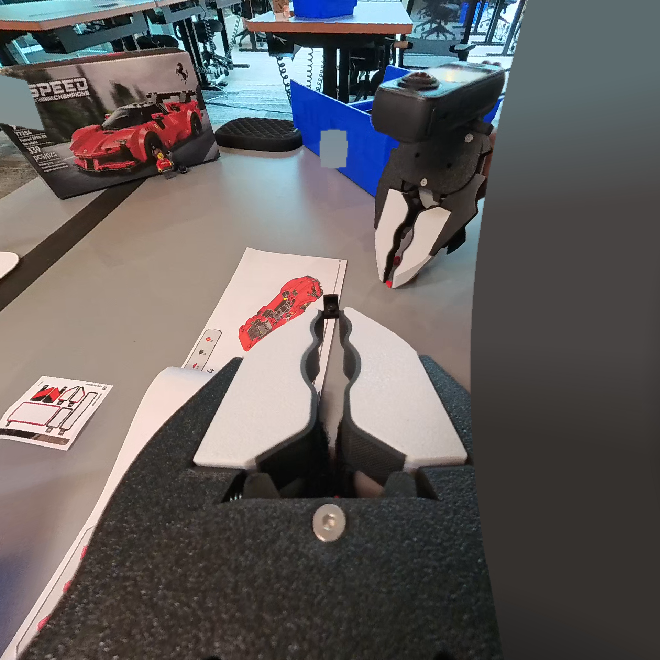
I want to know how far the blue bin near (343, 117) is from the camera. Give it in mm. 398mm
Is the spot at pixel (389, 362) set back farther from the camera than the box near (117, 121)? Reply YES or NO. NO
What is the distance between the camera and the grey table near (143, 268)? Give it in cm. 32.8cm
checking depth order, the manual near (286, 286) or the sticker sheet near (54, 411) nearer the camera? The sticker sheet
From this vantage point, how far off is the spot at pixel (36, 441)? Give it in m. 0.206m
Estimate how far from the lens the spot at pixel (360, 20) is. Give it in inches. 50.2in
